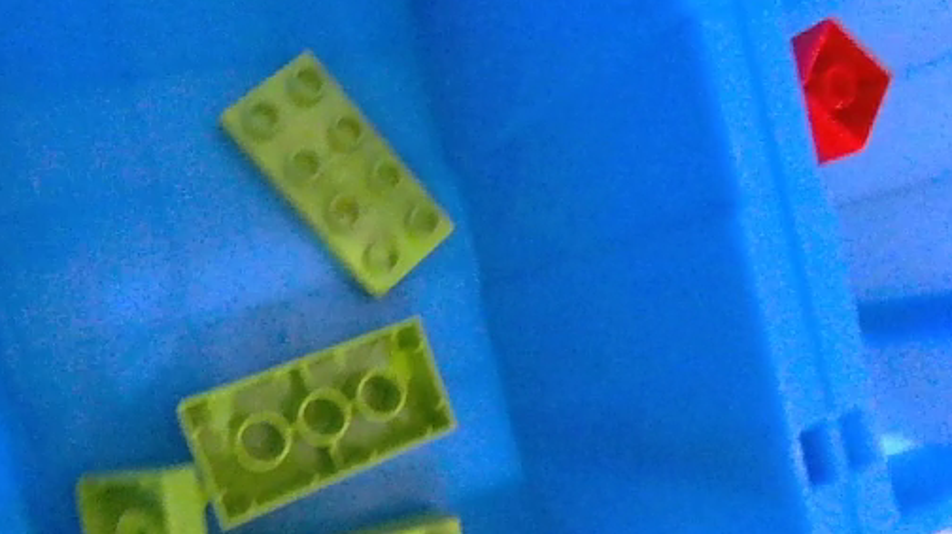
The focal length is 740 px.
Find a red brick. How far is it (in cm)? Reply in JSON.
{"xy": [841, 85], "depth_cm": 23.5}
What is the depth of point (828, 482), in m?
0.133
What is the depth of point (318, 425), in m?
0.189
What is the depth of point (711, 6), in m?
0.127
